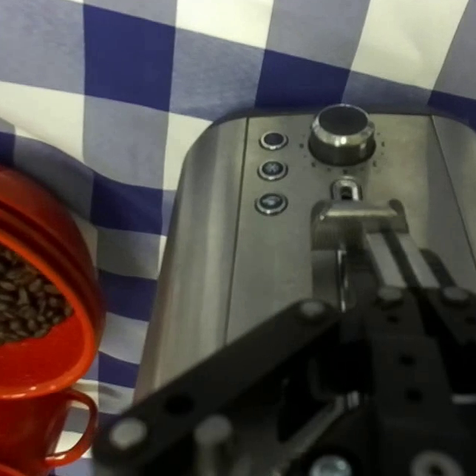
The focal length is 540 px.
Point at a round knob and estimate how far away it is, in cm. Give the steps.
Position in the image: (342, 137)
Edges: (309, 135), (374, 135)
Span in the image = 374 − 309 = 65 px
Real span ≈ 2.5 cm
Depth = focal length × real span / span in the image = 540 × 2.5 / 65 = 20.8 cm
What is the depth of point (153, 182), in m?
0.284
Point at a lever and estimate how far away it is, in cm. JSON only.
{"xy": [357, 219], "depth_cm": 16.9}
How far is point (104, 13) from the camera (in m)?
0.228
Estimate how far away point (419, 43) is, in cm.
23.2
